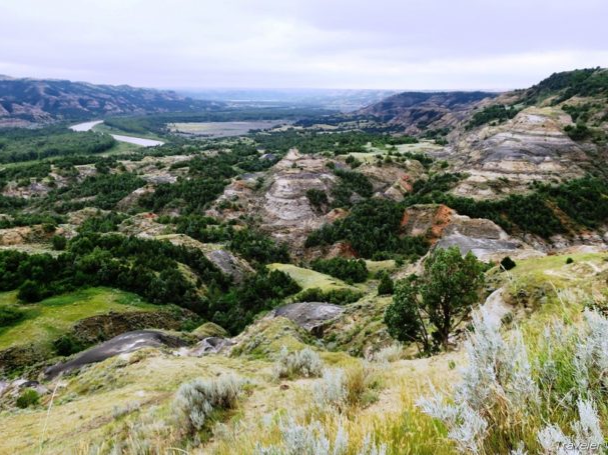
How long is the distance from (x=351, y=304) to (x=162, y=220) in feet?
159

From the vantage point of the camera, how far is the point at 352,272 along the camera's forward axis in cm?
5303

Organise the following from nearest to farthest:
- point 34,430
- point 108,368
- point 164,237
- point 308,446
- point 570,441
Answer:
point 570,441, point 308,446, point 34,430, point 108,368, point 164,237

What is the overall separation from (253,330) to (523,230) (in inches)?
2160

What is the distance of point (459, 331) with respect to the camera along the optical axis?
2310 cm

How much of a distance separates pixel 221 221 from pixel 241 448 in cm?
7517

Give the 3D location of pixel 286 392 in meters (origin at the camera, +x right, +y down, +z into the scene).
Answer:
(-0.40, 3.81, 8.74)

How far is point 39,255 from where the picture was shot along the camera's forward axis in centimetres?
3455

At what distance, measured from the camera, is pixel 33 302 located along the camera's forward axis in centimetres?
3063

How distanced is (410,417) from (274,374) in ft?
24.5

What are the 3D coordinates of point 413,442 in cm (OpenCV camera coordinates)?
(103, 205, 367)

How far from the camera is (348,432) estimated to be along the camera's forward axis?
3663 mm

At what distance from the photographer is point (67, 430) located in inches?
451

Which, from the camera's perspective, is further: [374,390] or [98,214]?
[98,214]

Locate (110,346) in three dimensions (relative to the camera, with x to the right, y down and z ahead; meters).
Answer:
(-12.78, 7.88, 24.54)

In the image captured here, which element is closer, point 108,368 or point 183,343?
point 108,368

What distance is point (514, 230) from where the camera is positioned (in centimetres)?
6327

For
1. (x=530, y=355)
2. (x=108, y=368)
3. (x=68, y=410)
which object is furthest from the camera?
(x=108, y=368)

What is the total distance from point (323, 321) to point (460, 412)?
1164 inches

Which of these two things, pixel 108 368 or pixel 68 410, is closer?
pixel 68 410

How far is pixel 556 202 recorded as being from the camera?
227 ft

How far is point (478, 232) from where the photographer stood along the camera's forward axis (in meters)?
58.2

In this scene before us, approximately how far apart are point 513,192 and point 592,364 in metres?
78.0
